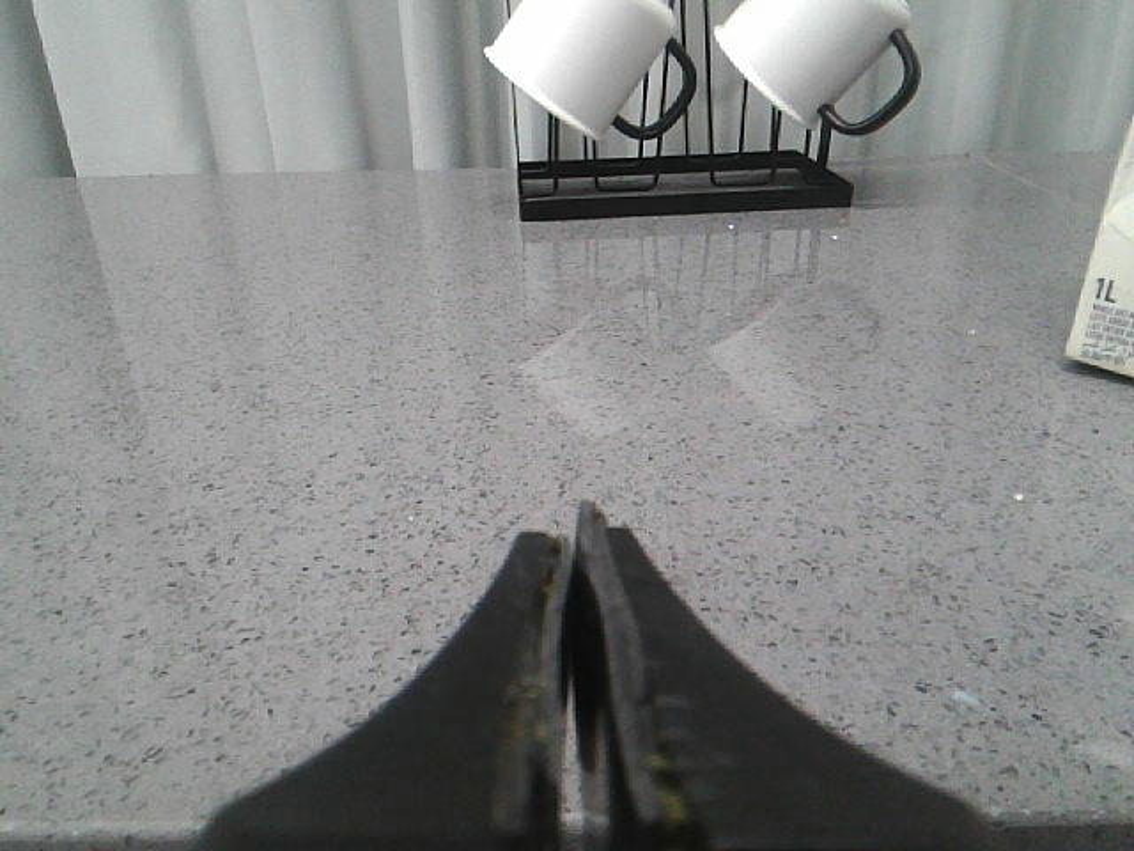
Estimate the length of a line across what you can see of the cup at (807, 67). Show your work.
Real size ≈ 10.7 cm
Opposite edges: (737, 67), (918, 67)
Apparent size = 918 − 737 = 181 px
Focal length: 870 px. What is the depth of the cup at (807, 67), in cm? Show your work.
Distance from the camera = focal length × real size ÷ apparent size = 870 × 10.7 ÷ 181 = 51.4 cm
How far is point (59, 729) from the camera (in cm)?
19.9
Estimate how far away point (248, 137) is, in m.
0.740
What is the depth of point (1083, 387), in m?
0.340
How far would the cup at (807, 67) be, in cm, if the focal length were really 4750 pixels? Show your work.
Distance from the camera = focal length × real size ÷ apparent size = 4750 × 10.7 ÷ 181 = 280.8 cm
